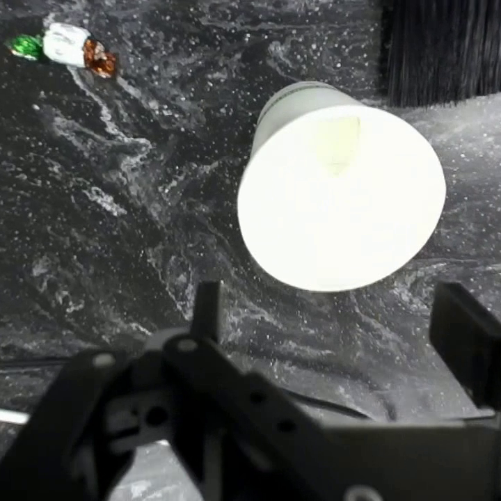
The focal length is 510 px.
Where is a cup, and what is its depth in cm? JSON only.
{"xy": [338, 208], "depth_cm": 21.5}
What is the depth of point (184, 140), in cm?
31.3
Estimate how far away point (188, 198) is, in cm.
33.1
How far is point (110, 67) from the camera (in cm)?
28.8
